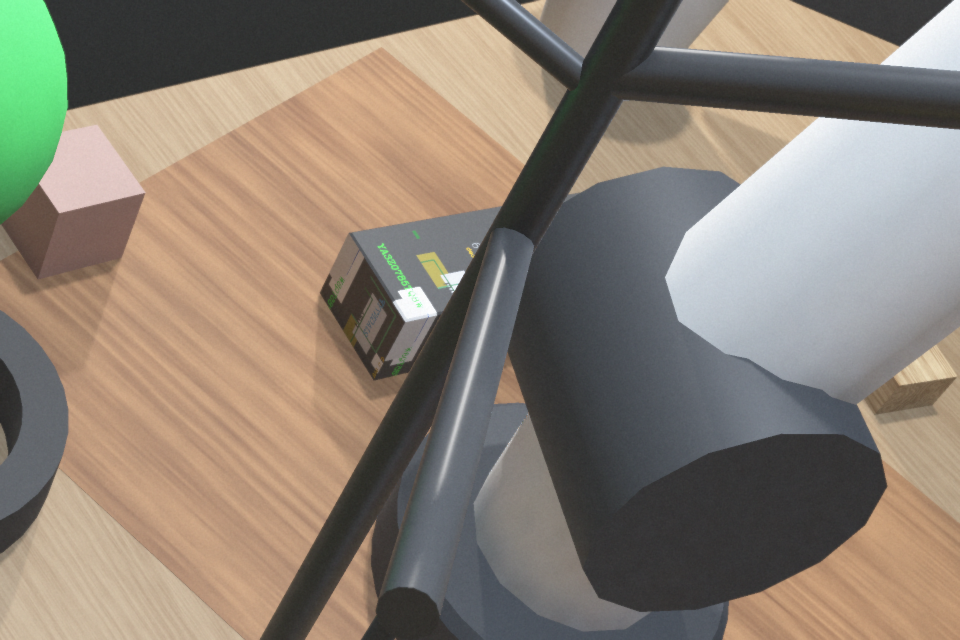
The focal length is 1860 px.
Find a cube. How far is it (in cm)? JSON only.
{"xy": [77, 207], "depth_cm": 66.2}
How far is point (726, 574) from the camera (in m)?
0.584
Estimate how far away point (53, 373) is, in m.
0.625
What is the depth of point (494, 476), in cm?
63.0
